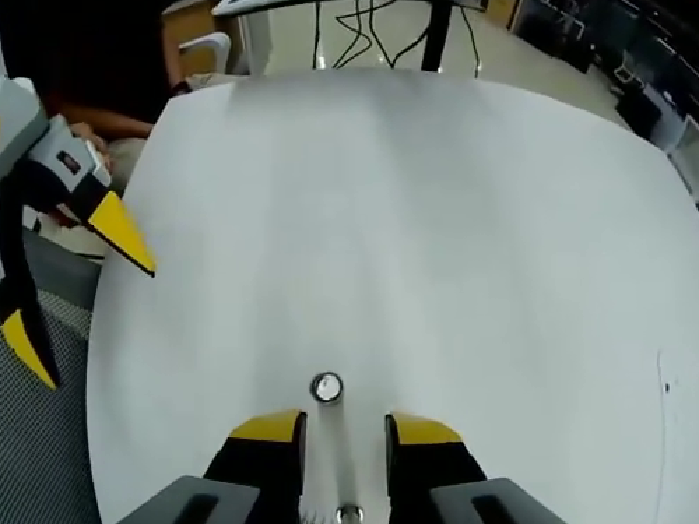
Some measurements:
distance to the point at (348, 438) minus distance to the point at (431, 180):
-0.10 meters.
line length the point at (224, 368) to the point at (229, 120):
0.27 meters.
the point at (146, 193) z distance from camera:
0.25 meters.
